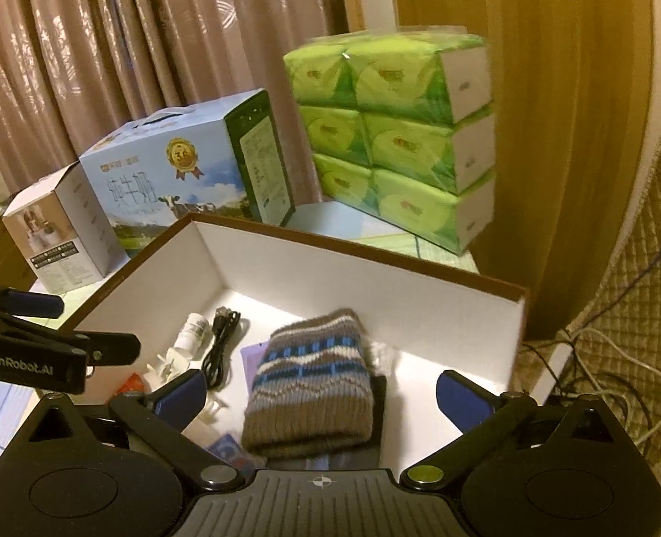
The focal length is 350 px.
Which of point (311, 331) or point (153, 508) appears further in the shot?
point (311, 331)

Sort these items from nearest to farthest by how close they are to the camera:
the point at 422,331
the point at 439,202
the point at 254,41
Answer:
the point at 422,331 → the point at 439,202 → the point at 254,41

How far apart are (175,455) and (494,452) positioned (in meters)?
0.067

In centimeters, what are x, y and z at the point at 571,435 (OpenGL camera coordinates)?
(5.5, -3.7, -6.0)

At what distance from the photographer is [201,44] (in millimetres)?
1048

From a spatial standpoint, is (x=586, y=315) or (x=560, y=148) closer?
(x=560, y=148)

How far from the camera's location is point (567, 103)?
43.5cm

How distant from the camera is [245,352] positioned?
1.143 ft

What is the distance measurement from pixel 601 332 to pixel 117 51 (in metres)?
1.701

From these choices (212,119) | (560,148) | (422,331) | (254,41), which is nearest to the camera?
(422,331)

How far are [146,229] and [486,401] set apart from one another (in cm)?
51.5

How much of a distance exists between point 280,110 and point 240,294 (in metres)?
0.947

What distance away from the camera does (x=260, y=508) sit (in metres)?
0.046

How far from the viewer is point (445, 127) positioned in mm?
314

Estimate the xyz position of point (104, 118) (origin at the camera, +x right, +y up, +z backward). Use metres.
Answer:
(-0.943, 0.650, -1.169)

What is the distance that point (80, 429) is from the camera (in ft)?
0.189

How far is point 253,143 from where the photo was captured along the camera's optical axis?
0.405 m

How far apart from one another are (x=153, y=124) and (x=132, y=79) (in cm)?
97.6

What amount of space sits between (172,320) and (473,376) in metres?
0.323

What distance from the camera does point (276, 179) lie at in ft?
1.566

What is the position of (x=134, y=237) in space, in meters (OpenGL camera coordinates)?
(-0.310, 0.052, -0.498)

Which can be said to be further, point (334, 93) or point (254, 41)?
point (254, 41)

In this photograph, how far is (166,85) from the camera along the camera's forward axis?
1.098 metres
